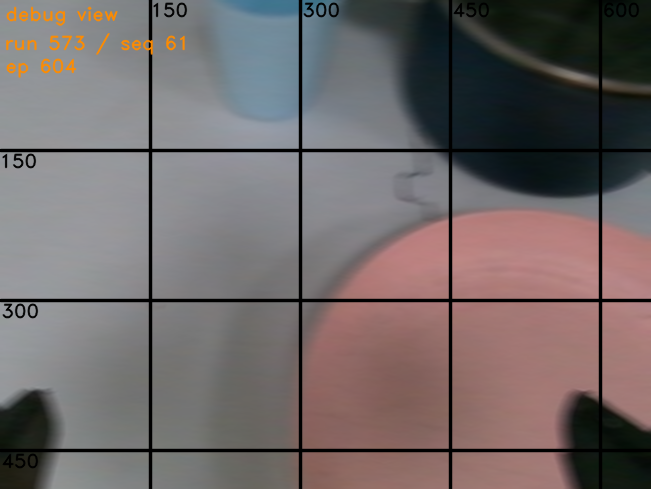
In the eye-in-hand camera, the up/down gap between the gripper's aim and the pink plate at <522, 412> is 13 centimeters down.
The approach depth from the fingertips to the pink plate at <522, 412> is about 14 centimeters.
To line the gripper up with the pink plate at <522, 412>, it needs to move 12 centimeters right.
